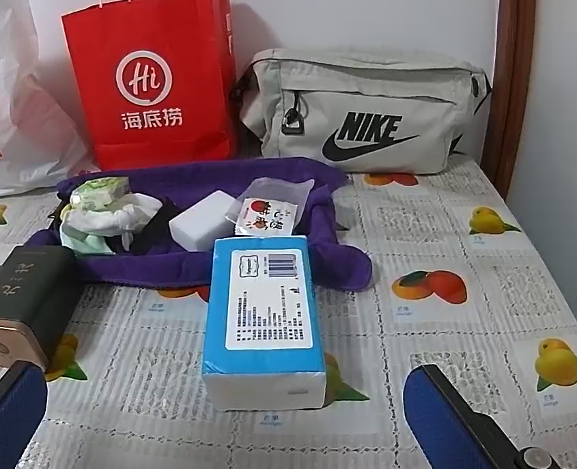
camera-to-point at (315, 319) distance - 32 cm
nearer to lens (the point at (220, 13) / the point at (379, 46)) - The point at (220, 13)
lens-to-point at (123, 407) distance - 31 cm
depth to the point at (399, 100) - 58 cm
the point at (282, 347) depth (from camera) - 30 cm
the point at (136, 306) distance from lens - 41 cm
